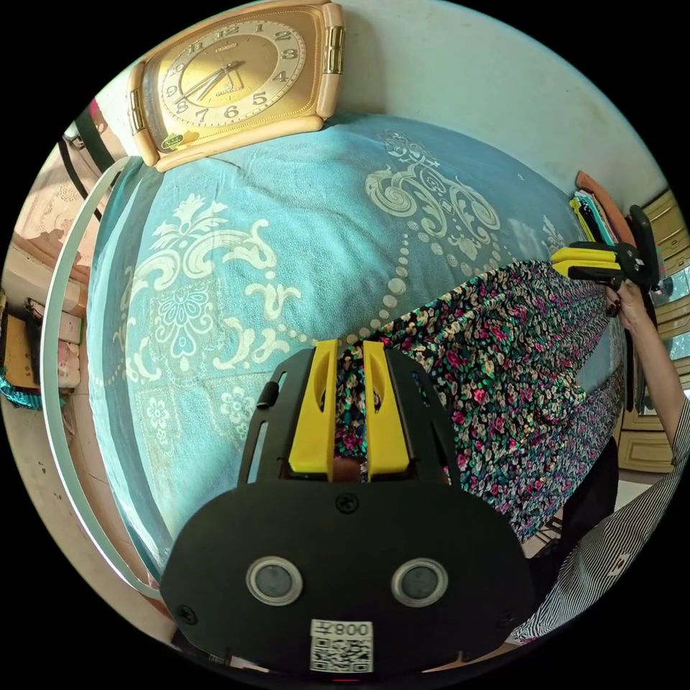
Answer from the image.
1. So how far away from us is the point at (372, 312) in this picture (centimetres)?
About 20.8 centimetres
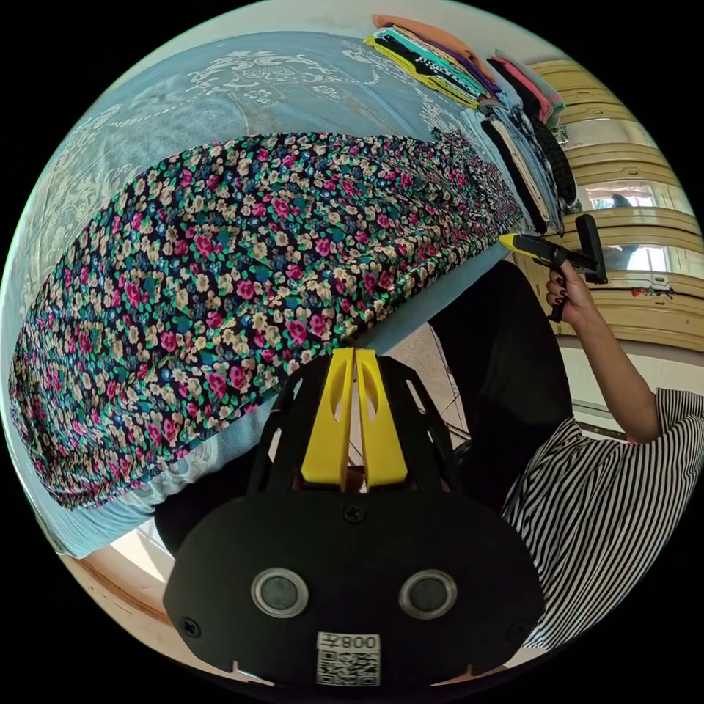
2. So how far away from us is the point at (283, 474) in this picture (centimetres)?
About 6.1 centimetres
